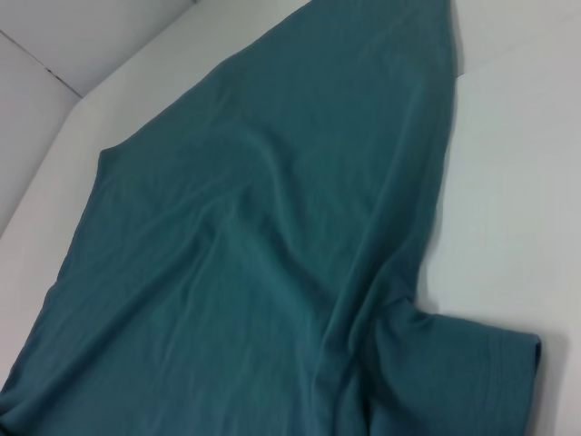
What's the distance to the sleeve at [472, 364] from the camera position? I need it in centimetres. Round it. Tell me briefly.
In this image, the depth of the sleeve at [472, 364] is roughly 24 cm.

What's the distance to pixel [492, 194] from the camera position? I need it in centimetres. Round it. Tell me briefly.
In this image, the depth of pixel [492, 194] is roughly 29 cm.

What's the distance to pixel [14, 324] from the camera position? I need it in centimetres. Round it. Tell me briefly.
In this image, the depth of pixel [14, 324] is roughly 67 cm.

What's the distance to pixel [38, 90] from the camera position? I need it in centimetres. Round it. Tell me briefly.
In this image, the depth of pixel [38, 90] is roughly 114 cm.

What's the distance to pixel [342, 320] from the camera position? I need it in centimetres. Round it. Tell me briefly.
In this image, the depth of pixel [342, 320] is roughly 30 cm.

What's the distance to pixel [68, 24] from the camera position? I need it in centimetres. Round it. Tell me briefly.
In this image, the depth of pixel [68, 24] is roughly 107 cm.

